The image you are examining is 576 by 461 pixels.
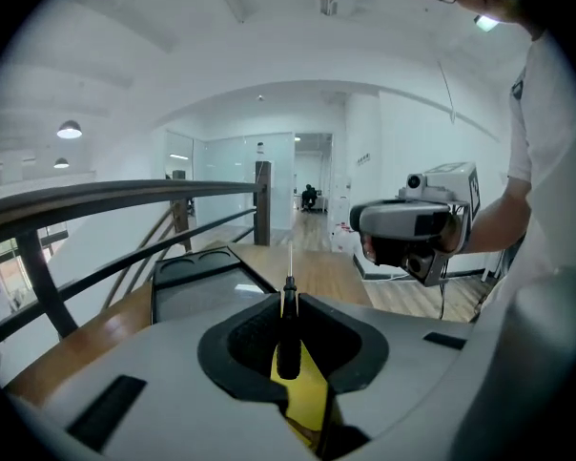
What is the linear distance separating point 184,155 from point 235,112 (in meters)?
1.711

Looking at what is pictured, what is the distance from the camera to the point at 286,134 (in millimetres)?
3187

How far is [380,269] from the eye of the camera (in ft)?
5.582

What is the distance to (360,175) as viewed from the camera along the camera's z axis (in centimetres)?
217.5

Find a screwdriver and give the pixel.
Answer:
(288, 330)

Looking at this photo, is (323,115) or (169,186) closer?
(169,186)

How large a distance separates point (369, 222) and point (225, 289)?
279 millimetres

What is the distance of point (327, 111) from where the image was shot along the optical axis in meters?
2.884

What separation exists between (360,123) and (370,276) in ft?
8.121

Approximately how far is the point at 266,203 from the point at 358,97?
257.2cm

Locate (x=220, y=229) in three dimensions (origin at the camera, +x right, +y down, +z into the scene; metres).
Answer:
(-1.749, -0.019, 3.561)

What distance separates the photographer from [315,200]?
17.597 feet

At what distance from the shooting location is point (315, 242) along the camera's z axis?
2.935 metres

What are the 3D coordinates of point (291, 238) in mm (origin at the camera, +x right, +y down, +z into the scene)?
(73, 169, 3162)

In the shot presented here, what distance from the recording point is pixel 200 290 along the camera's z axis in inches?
10.08

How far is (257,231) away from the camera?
1688 millimetres

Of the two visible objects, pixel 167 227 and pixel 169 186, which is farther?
pixel 167 227

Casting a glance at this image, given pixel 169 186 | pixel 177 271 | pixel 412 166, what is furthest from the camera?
pixel 412 166
